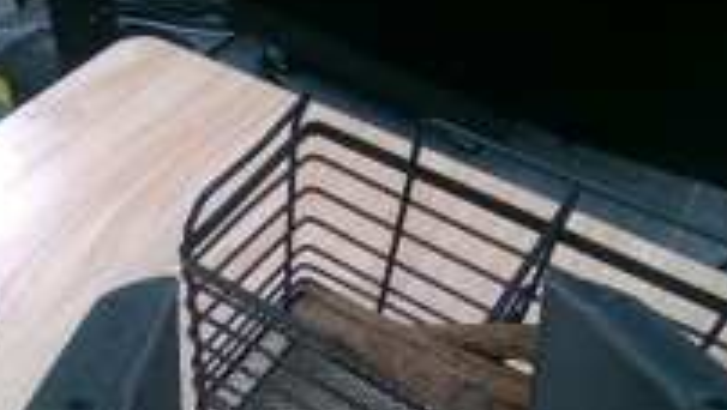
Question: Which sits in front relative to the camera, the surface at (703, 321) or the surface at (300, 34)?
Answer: The surface at (703, 321).

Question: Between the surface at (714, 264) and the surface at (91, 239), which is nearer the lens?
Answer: The surface at (91, 239).

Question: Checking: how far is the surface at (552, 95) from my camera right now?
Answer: 49.3 in.

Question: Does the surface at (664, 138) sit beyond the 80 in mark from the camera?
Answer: No.

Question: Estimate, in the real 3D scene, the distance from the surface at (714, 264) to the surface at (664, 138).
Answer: 11.3 in.

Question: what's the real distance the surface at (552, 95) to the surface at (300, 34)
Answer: 18.3 in.

